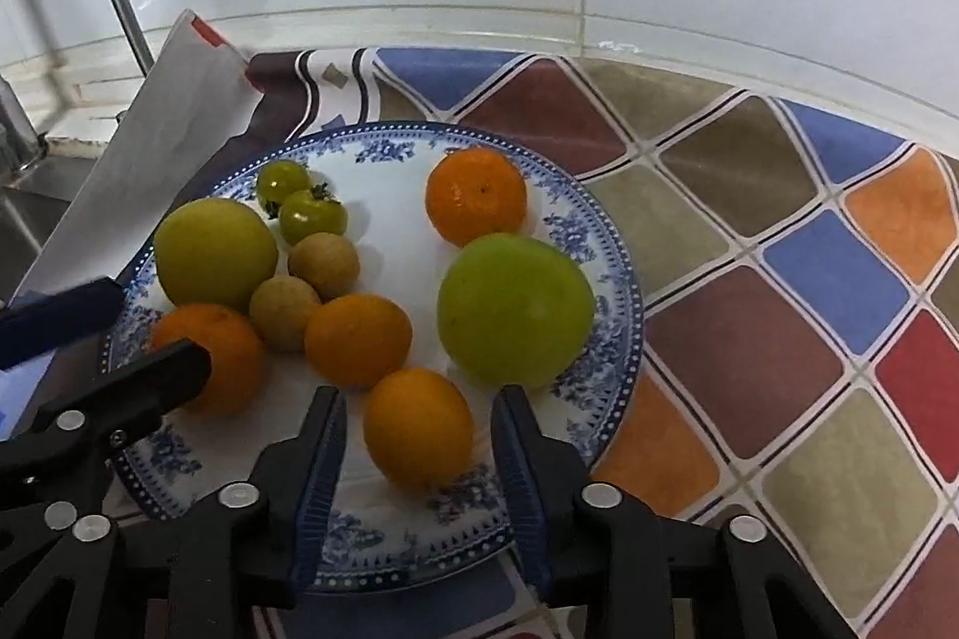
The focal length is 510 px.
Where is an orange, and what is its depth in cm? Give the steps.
Pixel: (473, 189)
Endpoints: (425, 207), (524, 181)
Size in the image = sqrt((524 - 425)^2 + (207 - 181)^2) = 102 px
Real size: about 4.0 cm
Distance = focal length * real size / size in the image = 510 * 4.0 / 102 = 20.0 cm
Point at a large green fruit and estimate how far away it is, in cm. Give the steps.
Pixel: (514, 300)
Endpoints: (439, 292), (588, 334)
Size in the image = sqrt((588 - 439)^2 + (334 - 292)^2) = 155 px
Real size: about 4.6 cm
Distance = focal length * real size / size in the image = 510 * 4.6 / 155 = 15.1 cm
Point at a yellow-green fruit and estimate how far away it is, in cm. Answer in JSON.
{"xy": [216, 252], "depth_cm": 17.4}
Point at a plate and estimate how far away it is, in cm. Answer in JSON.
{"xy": [391, 538], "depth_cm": 12.8}
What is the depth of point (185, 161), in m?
0.27
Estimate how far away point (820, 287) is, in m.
0.17
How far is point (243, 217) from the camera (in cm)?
18.2
